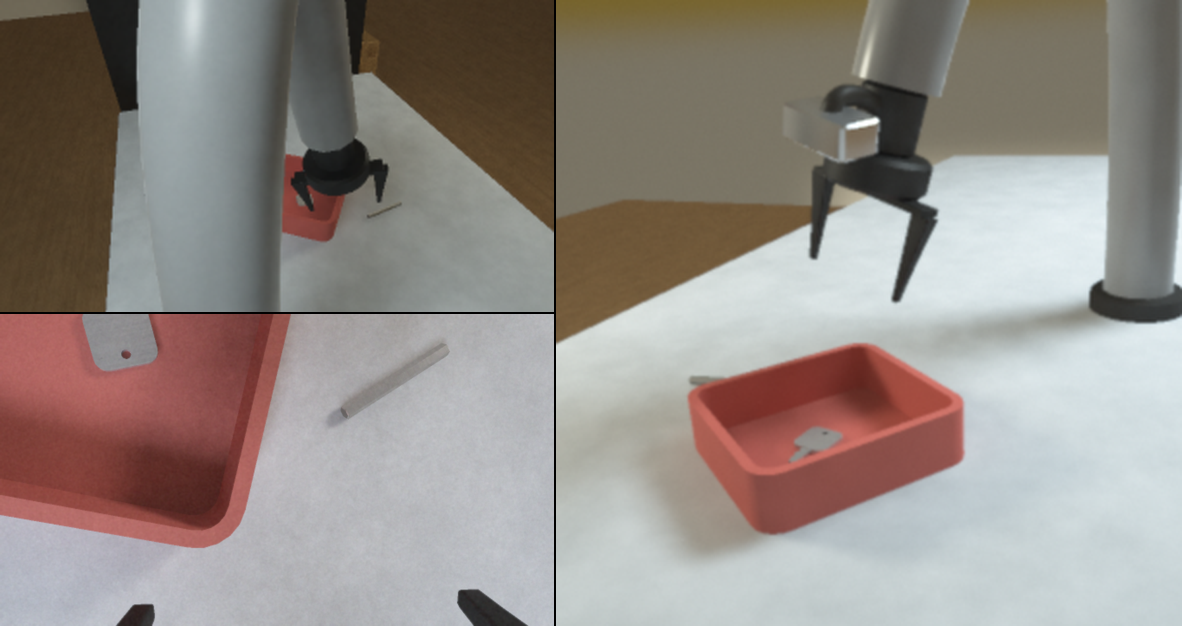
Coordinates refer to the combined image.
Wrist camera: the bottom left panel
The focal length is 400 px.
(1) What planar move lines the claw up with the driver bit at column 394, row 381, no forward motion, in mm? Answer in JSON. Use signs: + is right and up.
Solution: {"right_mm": 54, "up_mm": 59}
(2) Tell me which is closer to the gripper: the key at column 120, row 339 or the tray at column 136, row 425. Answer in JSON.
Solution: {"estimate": "tray"}
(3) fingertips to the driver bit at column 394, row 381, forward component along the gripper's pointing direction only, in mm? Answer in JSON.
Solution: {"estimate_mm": 105}
